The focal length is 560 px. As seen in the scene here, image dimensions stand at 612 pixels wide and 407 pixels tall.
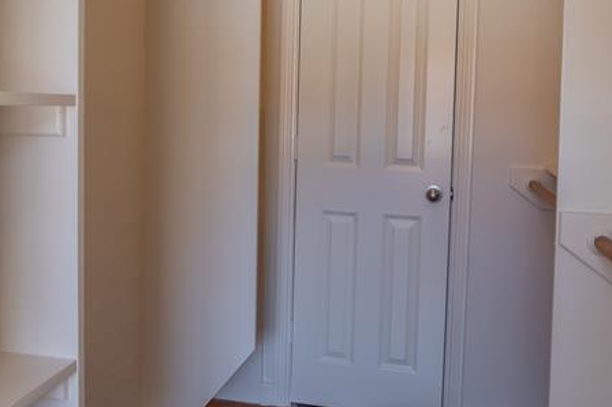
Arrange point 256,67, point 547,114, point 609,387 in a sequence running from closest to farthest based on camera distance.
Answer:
point 609,387 → point 256,67 → point 547,114

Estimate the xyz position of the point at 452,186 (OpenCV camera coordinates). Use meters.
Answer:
(0.60, -0.08, 2.28)

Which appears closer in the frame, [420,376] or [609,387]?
[609,387]

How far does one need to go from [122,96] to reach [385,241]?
120cm

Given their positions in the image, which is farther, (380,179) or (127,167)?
(380,179)

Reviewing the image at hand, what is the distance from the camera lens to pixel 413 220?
2.34 m

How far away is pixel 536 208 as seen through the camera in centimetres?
222

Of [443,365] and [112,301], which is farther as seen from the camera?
[443,365]

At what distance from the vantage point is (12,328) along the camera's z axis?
1.07 metres

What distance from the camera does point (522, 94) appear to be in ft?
7.09

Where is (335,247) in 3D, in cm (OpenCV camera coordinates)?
(13, 17, 242)

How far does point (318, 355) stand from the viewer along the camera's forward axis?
251cm

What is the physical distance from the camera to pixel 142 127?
205 centimetres

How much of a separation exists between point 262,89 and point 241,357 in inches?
42.7

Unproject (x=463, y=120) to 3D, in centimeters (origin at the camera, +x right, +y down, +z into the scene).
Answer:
(64, -34, 223)

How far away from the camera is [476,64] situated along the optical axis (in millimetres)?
2176

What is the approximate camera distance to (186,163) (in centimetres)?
200

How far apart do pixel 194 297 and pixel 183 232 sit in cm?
23

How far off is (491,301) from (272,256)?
921 millimetres

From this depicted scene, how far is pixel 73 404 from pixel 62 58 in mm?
612

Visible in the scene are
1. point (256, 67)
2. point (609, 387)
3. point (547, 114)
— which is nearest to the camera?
point (609, 387)

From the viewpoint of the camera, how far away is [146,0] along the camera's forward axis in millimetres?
1952

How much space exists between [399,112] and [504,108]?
0.41m
